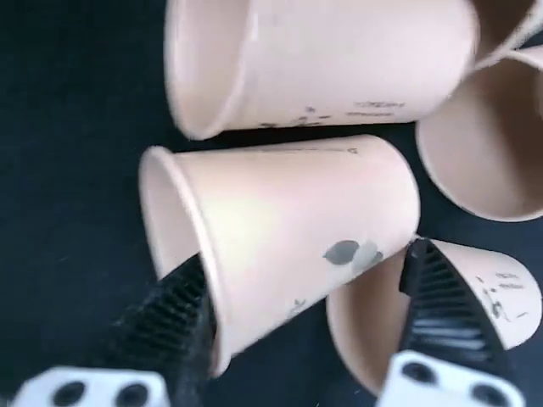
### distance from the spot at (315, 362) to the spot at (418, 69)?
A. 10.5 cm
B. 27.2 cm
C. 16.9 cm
C

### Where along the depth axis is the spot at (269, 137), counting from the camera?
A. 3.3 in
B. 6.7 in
B

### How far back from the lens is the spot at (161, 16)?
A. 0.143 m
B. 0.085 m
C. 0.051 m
A

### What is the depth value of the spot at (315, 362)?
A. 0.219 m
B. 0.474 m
A

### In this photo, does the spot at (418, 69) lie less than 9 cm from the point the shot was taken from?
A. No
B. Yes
A

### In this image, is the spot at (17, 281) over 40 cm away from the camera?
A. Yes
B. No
B

